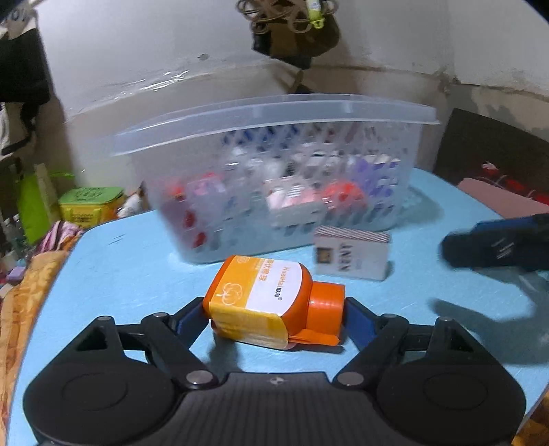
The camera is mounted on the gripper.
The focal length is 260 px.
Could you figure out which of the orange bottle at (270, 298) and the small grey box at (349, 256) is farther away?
I'd go with the small grey box.
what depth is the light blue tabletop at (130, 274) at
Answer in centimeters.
22.2 cm.
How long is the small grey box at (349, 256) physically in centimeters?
It's 5.7 cm long.
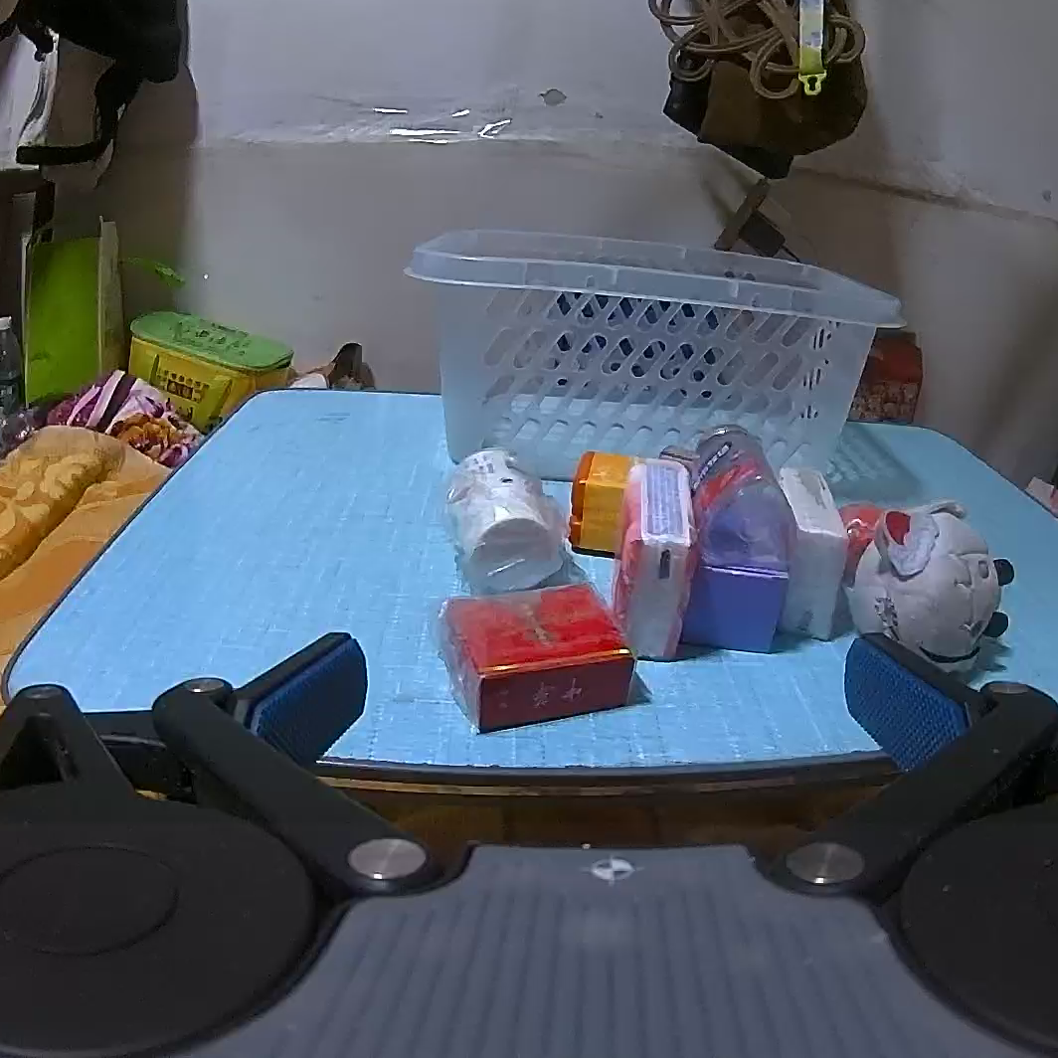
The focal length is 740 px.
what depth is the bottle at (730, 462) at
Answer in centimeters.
30.0 cm.
